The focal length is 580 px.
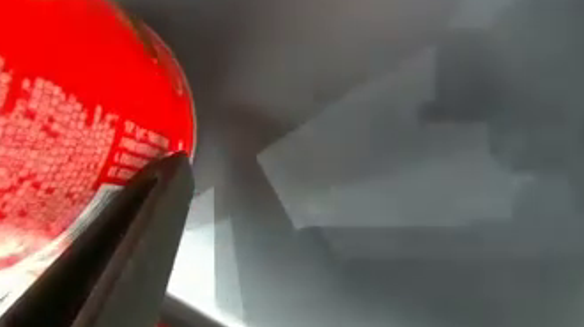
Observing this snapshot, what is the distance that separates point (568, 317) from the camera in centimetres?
14.4

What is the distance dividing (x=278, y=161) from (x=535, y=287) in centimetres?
7.6

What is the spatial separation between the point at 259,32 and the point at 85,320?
0.324 ft

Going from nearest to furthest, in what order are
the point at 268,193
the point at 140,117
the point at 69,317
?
1. the point at 69,317
2. the point at 140,117
3. the point at 268,193

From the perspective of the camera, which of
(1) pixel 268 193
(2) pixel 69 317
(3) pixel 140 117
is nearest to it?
(2) pixel 69 317

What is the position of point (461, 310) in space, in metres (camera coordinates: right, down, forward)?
(0.045, 0.039, 0.147)

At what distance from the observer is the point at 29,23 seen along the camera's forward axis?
8.6 cm

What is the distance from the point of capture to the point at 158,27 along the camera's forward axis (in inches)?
6.40

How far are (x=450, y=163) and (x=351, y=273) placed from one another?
3.9cm

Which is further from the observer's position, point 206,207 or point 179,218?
point 206,207

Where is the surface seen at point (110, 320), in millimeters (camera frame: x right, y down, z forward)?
(-26, 23, 88)

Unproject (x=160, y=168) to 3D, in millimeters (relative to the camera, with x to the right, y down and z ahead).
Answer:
(-26, 1, 122)

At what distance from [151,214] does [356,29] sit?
0.081 m

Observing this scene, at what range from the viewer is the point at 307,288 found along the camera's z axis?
15.1 centimetres

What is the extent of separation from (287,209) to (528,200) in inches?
2.53

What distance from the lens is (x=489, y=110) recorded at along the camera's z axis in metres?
0.153

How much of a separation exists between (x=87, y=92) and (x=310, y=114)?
0.068 metres

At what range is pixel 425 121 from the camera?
0.154 meters

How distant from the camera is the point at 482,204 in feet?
0.492

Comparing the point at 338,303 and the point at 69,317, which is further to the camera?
the point at 338,303

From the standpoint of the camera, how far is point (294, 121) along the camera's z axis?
157 mm

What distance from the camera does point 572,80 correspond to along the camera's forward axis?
0.500ft
